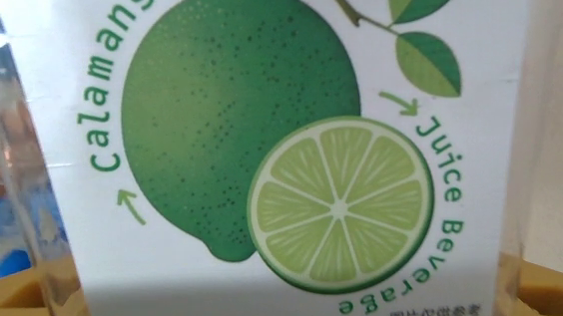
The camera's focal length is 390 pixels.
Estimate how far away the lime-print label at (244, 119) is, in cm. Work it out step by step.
Actual span ≈ 5.6 cm
Edges: (35, 119), (510, 119)
Span in pixels = 510 - 35 = 475 px
Distance = focal length * actual span / span in pixels = 390 * 5.6 / 475 = 4.6 cm
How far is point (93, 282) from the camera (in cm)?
5.0
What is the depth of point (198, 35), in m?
0.04
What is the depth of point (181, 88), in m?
0.04
